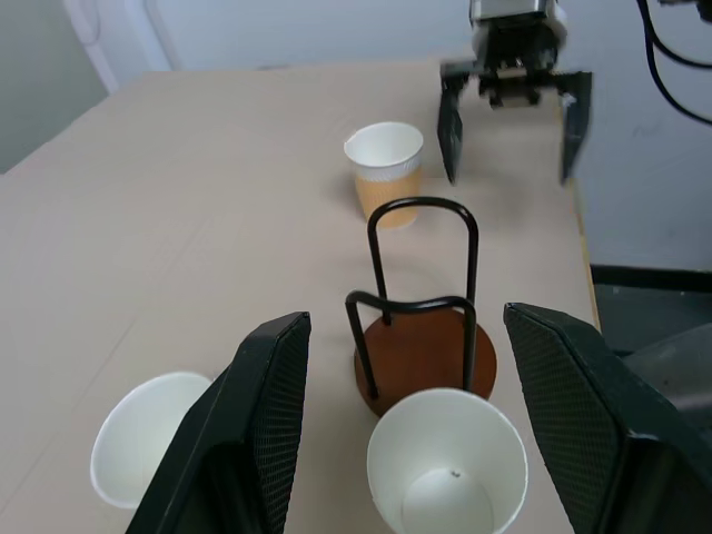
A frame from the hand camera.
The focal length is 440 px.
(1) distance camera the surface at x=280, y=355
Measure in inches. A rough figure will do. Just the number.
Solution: 3
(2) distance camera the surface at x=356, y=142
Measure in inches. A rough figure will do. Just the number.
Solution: 15
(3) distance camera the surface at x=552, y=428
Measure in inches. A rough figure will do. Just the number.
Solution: 3
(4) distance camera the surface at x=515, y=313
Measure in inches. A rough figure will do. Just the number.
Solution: 4
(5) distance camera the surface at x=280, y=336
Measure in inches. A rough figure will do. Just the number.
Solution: 3
